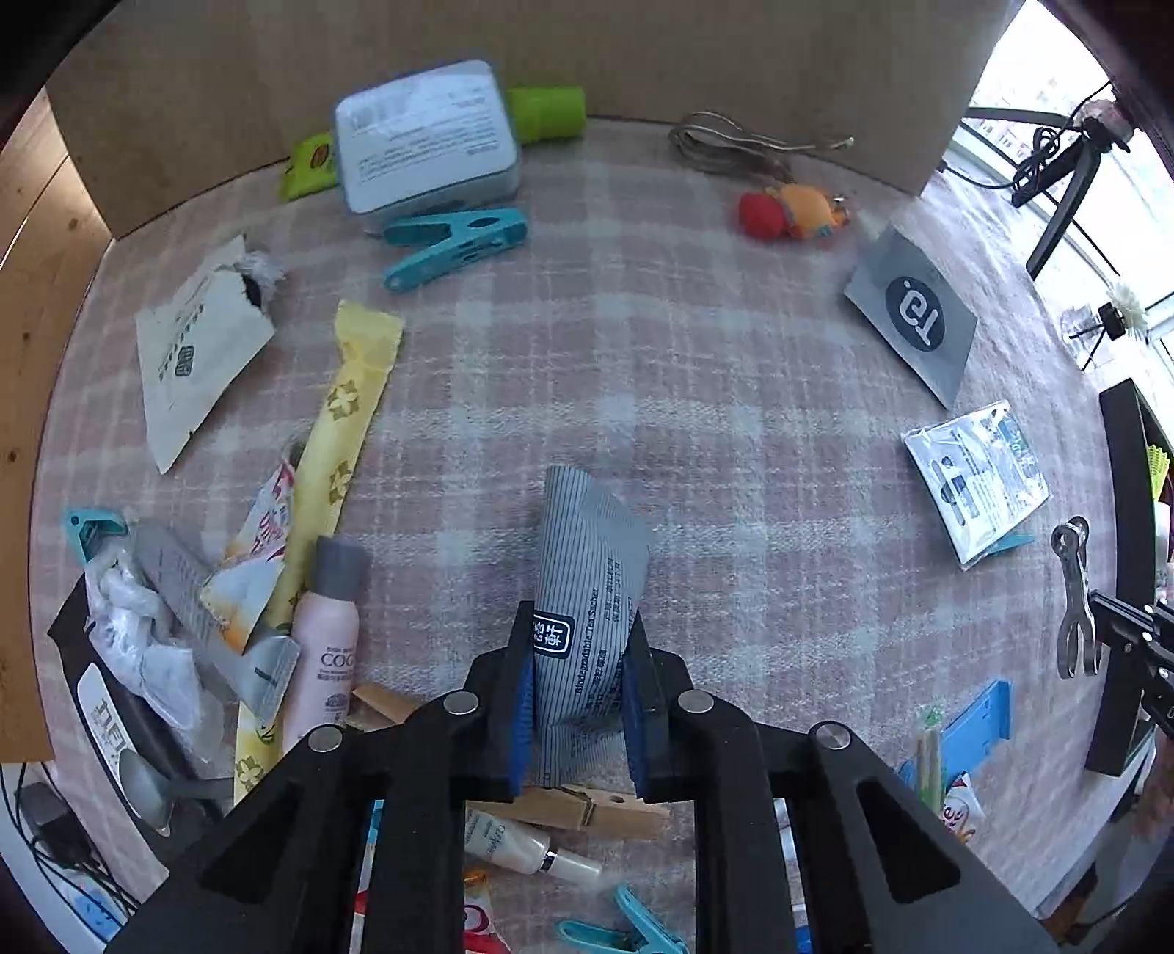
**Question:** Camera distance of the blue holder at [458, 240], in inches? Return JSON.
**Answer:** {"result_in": 5}

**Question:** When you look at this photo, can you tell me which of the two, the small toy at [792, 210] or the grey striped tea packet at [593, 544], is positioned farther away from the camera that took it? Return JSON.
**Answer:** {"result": "small toy"}

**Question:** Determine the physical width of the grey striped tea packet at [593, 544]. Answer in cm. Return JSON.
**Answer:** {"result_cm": 2}

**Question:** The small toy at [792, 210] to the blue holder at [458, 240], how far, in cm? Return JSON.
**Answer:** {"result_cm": 13}

